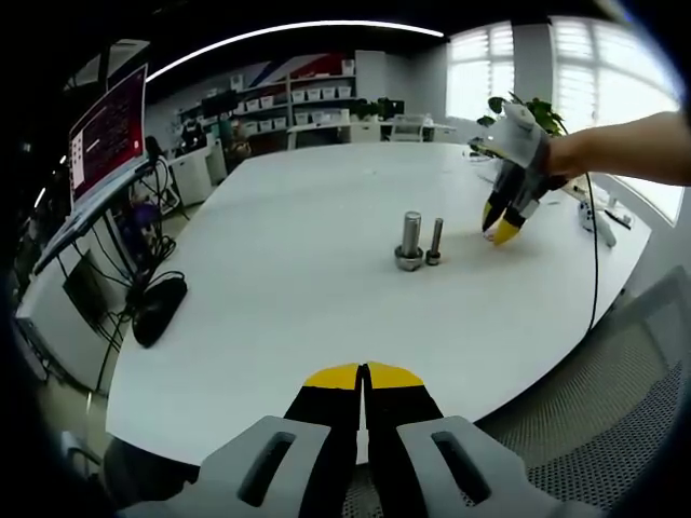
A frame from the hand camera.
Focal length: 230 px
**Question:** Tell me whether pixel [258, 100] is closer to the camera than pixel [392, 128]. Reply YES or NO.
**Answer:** NO

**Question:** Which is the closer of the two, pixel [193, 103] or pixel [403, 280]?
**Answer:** Pixel [403, 280]

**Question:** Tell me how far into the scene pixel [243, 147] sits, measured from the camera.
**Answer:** About 3.39 m

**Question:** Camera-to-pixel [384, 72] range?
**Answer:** About 3.85 m

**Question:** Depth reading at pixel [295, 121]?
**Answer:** About 4.19 m

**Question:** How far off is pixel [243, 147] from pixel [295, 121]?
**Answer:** About 1.47 m

